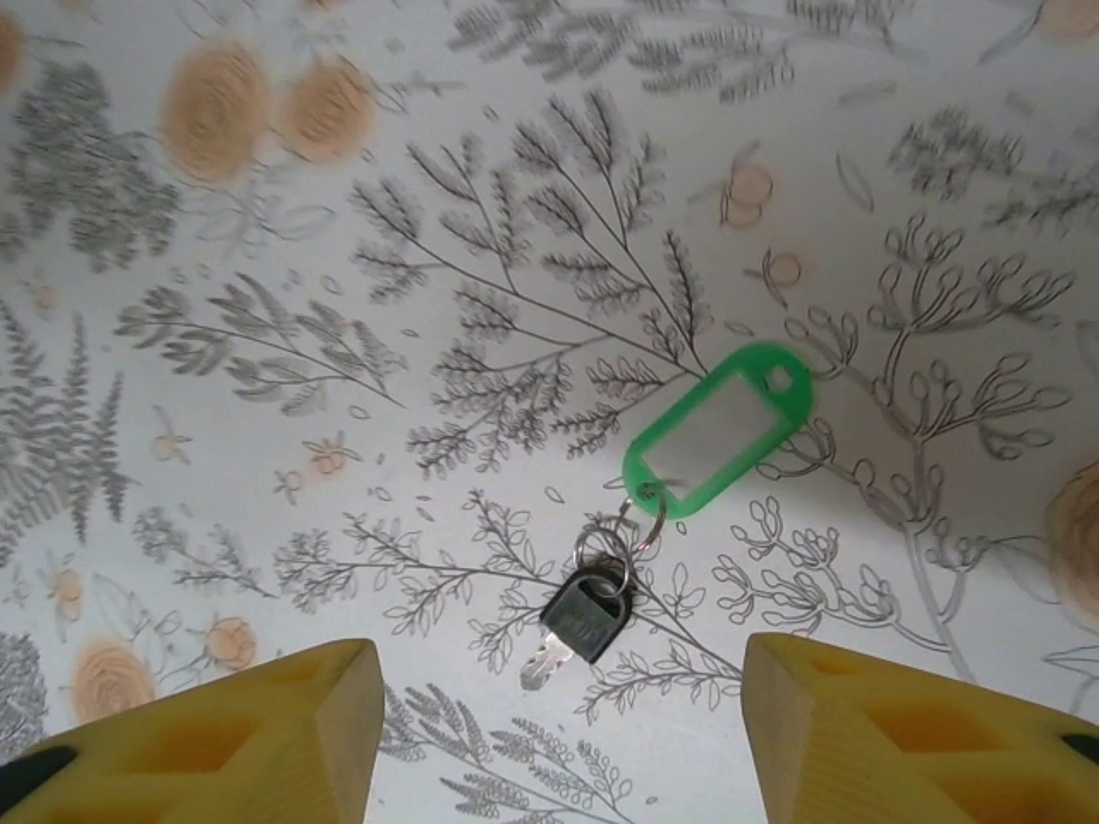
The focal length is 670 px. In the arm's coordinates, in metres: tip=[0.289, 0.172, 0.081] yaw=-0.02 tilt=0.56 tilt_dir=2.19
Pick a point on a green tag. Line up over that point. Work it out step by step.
Green tag: at (730, 431)
Spot straight below the gripper: (662, 560)
Error right in the picture ≈ 0.016 m
Error up in the picture ≈ 0.030 m
Picture right, in the arm's axes = (cos(yaw), sin(yaw)) = (cos(-0.02), sin(-0.02)) = (1.000, -0.020)
Picture up, in the arm's axes = (-sin(yaw), cos(yaw)) = (0.020, 1.000)
Move = error right * picture right + error up * picture up = 0.016 * (1.000, -0.020) + 0.030 * (0.020, 1.000) = (0.017, 0.030) m
Target = tip + move = (0.289, 0.172) + (0.017, 0.030) = (0.306, 0.202) m
Distance to move = sqrt(0.017^2 + 0.030^2) = 0.034 m
Lined up already (within 0.02 m)? 0.034 >= 0.02, so no
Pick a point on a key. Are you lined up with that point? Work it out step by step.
Key: at (582, 624)
Spot straight below the gripper: (662, 560)
Error right in the picture ≈ -0.020 m
Error up in the picture ≈ -0.016 m
Picture right, in the arm's axes = (cos(yaw), sin(yaw)) = (cos(-0.02), sin(-0.02)) = (1.000, -0.020)
Picture up, in the arm's axes = (-sin(yaw), cos(yaw)) = (0.020, 1.000)
Move = error right * picture right + error up * picture up = -0.020 * (1.000, -0.020) + (-0.016) * (0.020, 1.000) = (-0.020, -0.016) m
Target = tip + move = (0.289, 0.172) + (-0.020, -0.016) = (0.269, 0.156) m
Distance to move = sqrt((-0.020)^2 + (-0.016)^2) = 0.026 m
Lined up (within 0.02 m)? 0.026 >= 0.02, so no
